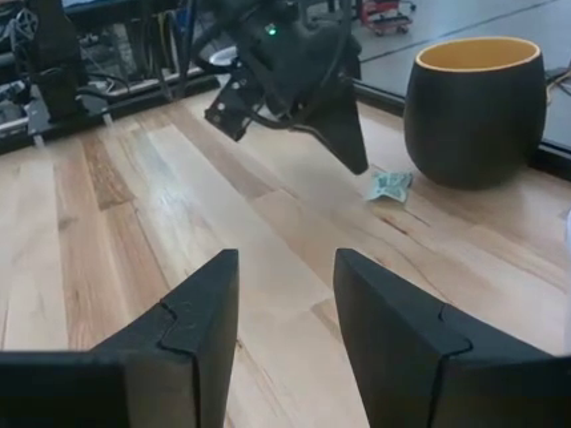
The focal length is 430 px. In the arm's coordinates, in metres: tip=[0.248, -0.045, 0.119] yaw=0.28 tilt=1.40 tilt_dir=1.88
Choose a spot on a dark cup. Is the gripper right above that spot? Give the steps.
Dark cup: pixel (477, 89)
Going straight down, the gripper lands: below the picture
Gap right in the picture ≈ 0.150 m
Gap up in the picture ≈ 0.216 m
Picture right, in the arm's axes = (cos(yaw), sin(yaw)) = (cos(0.28), sin(0.28)) = (0.961, 0.276)
Picture up, in the arm's axes = (-sin(yaw), cos(yaw)) = (-0.276, 0.961)
Move = gap right × picture right + gap up × picture up = 0.150 × (0.961, 0.276) + 0.216 × (-0.276, 0.961) = (0.085, 0.249) m
New position = tip + move = (0.248, -0.045) + (0.085, 0.249) = (0.333, 0.204) m
Distance to move = √(0.085² + 0.249²) = 0.263 m
Lined up (within 0.02 m)? 0.263 ≥ 0.02, so no
